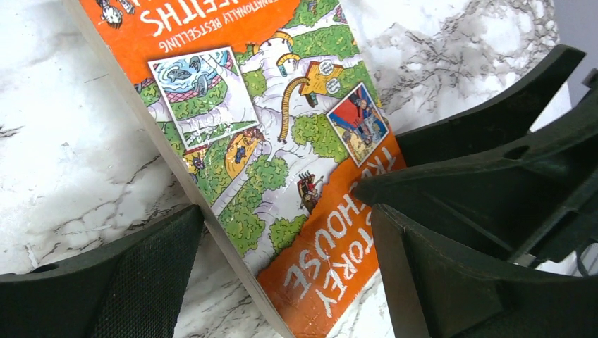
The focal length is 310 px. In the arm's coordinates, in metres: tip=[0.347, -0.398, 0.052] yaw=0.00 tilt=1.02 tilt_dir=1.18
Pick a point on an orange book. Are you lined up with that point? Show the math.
Orange book: pixel (240, 72)
Where the gripper would land if it went straight down: (283, 210)
Offset right in the picture ≈ -0.023 m
Offset up in the picture ≈ 0.066 m
Picture right, in the arm's axes = (cos(yaw), sin(yaw)) = (cos(0.00), sin(0.00)) = (1.000, 0.000)
Picture up, in the arm's axes = (-sin(yaw), cos(yaw)) = (0.000, 1.000)
Move = offset right * picture right + offset up * picture up = -0.023 * (1.000, 0.000) + 0.066 * (0.000, 1.000) = (-0.023, 0.066) m
Goal = tip + move = (0.347, -0.398) + (-0.023, 0.066) = (0.324, -0.332) m
Distance to move = sqrt((-0.023)^2 + 0.066^2) = 0.070 m
Lined up (within 0.02 m)? 0.070 >= 0.02, so no
